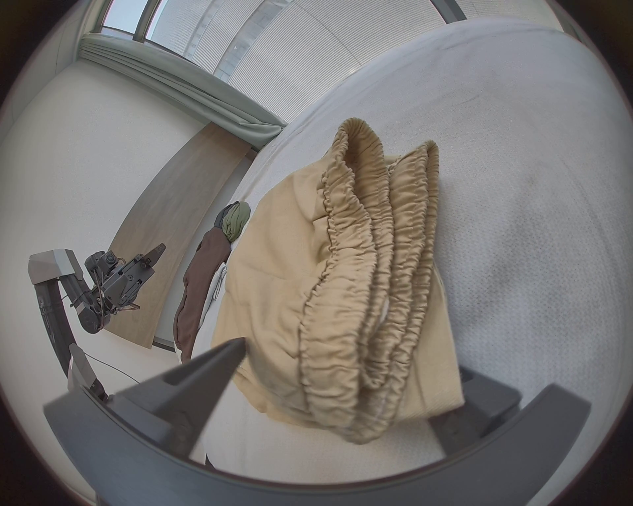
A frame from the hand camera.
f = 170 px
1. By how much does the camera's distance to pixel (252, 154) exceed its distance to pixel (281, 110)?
18.9 cm, approximately.
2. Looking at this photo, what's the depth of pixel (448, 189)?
Estimated at 8.6 cm.
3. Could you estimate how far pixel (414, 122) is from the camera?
I'd say 13.0 cm.
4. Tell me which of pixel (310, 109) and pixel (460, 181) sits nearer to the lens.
Pixel (460, 181) is closest.
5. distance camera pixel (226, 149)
Close to 103.8 cm.
